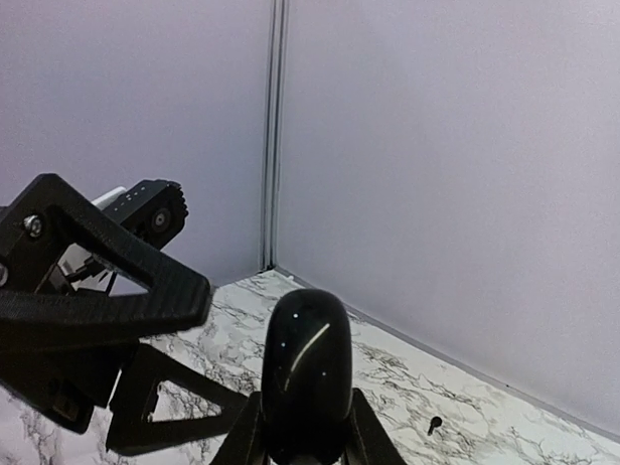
Q1. The glossy black puck @ (x=306, y=372) and the spot at (x=15, y=272): distance?
A. 3.8 cm
B. 5.9 cm
C. 9.3 cm
A1. C

Q2. Depth check: which is nearer the camera, the glossy black puck @ (x=306, y=372) or the spot at (x=204, y=219)?
A. the glossy black puck @ (x=306, y=372)
B. the spot at (x=204, y=219)
A2. A

Q3. Depth reading at the spot at (x=234, y=327)?
A. 62.2 cm
B. 30.4 cm
C. 14.9 cm
A3. A

Q4. depth from camera for the spot at (x=125, y=316)
A. 7.9 cm
B. 5.3 cm
C. 11.7 cm
D. 3.6 cm
A4. A

Q5. So how far is the spot at (x=204, y=219) from the spot at (x=575, y=405)?
A. 83.1 cm
B. 40.2 cm
C. 171.7 cm
A5. A

